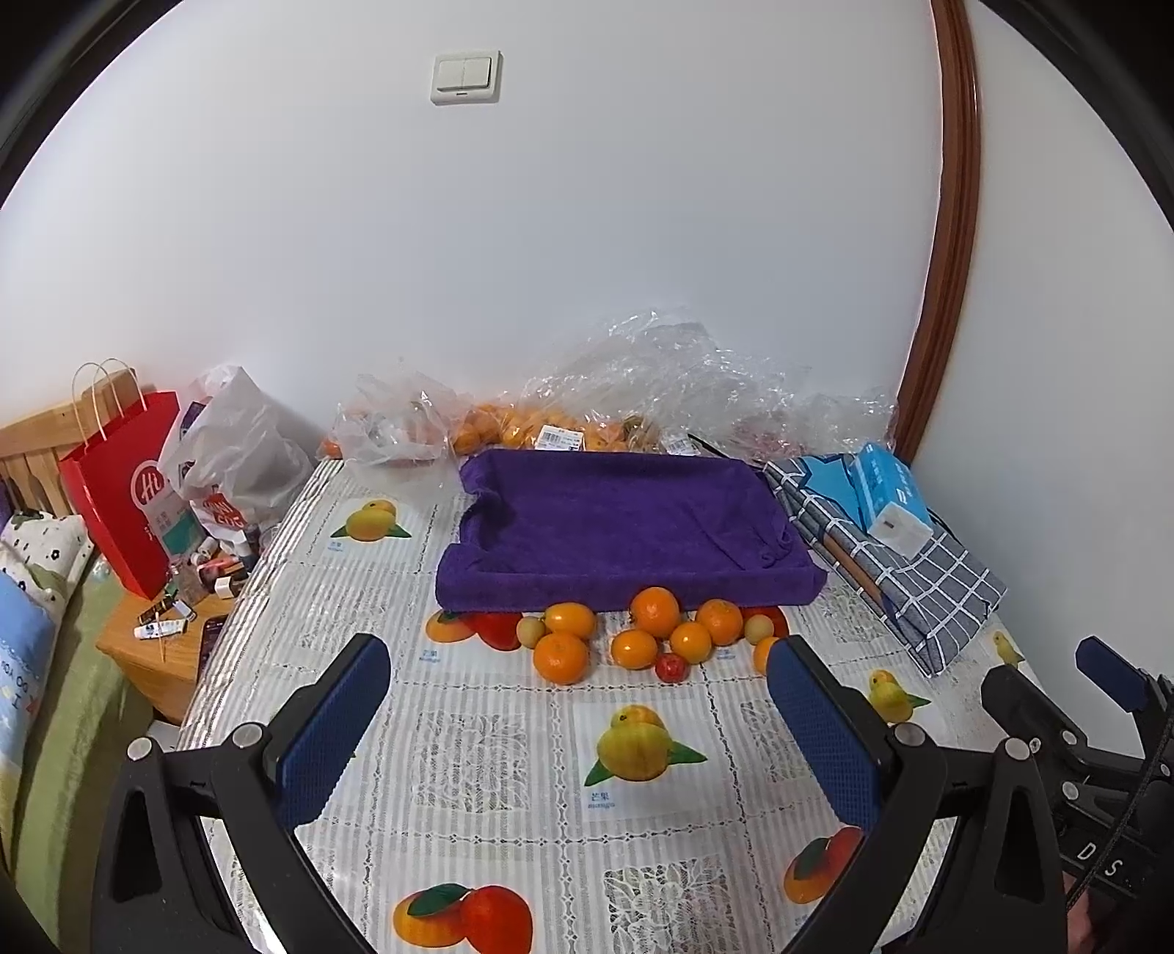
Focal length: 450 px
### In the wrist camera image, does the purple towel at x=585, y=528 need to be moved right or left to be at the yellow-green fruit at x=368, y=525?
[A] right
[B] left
[B]

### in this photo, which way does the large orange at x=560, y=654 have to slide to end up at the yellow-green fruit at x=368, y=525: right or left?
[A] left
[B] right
[A]

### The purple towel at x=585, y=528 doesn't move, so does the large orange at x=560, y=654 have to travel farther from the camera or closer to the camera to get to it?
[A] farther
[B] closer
[A]

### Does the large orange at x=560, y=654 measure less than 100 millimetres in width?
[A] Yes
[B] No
[A]

